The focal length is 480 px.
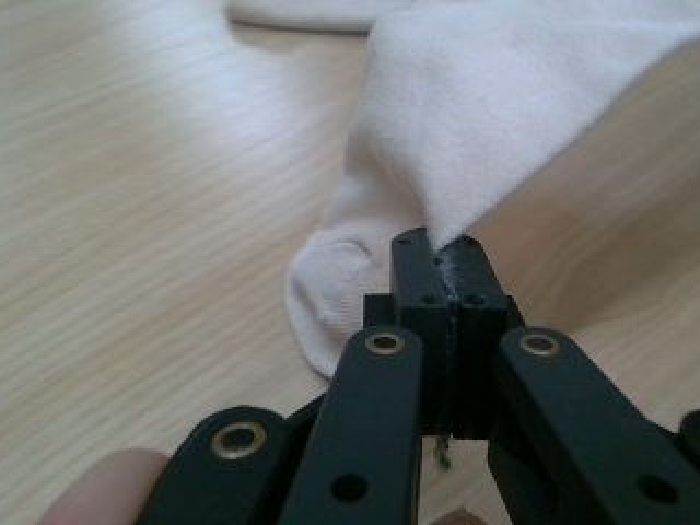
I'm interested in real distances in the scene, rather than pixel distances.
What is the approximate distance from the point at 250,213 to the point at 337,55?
3.80 inches

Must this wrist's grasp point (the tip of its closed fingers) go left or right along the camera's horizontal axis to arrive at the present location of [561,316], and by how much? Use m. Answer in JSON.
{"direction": "right", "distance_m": 0.044}

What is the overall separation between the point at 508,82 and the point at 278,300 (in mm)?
92

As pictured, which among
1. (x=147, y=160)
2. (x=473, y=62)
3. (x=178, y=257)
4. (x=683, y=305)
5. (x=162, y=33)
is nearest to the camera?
(x=473, y=62)

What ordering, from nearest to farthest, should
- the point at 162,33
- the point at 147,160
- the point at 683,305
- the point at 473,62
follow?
the point at 473,62 < the point at 683,305 < the point at 147,160 < the point at 162,33

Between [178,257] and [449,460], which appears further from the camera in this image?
[178,257]

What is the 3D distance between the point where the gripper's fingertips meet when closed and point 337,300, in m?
0.027

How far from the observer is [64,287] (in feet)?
0.546

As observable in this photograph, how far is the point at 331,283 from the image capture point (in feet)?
0.441

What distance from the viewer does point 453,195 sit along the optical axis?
0.096 meters

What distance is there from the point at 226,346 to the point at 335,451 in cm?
9.8

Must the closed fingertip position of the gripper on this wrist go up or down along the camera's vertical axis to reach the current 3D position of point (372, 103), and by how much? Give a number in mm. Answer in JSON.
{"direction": "up", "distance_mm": 48}

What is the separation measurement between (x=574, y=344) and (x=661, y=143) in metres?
0.138

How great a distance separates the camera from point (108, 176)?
0.195m

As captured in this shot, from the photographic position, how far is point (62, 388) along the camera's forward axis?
0.145 meters

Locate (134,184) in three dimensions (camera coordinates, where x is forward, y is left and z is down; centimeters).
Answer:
(19.0, 8.3, -3.0)

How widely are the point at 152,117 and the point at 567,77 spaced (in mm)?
178

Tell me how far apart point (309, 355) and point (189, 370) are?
37mm

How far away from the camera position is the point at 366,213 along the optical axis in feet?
0.467

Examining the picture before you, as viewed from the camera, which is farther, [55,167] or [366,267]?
[55,167]

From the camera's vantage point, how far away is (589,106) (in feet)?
0.302

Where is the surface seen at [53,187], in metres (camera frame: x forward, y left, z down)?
(0.195, 0.116, -0.030)

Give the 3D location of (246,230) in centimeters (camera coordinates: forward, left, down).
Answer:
(16.9, 3.6, -1.1)

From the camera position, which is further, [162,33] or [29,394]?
[162,33]

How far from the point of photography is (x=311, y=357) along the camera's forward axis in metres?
0.135

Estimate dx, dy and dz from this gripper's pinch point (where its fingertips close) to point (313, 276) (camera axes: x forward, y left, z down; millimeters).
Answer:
(29, 28, -3)

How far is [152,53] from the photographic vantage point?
24.2cm
